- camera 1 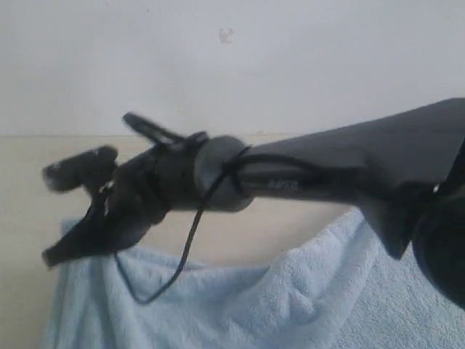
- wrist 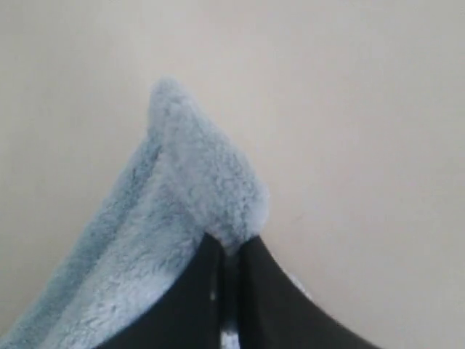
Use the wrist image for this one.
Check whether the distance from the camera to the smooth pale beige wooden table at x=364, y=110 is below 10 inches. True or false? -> true
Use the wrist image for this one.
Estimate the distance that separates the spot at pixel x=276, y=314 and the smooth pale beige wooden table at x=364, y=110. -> approx. 5.3 inches
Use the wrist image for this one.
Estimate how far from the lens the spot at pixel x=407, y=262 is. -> approx. 6.1 inches
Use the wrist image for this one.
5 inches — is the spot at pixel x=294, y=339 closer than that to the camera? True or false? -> true
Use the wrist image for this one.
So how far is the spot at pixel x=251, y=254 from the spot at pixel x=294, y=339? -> approx. 1.4 inches
